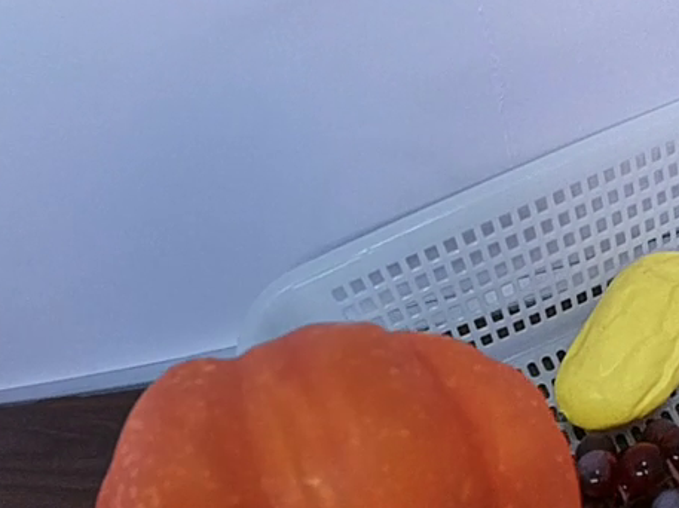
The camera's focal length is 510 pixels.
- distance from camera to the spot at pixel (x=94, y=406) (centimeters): 41.8
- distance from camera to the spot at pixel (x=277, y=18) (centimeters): 21.6
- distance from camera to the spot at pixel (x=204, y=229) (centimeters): 31.1
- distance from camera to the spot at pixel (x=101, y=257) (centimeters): 33.3
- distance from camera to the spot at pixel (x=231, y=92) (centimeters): 24.5
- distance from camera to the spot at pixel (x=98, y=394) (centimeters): 42.9
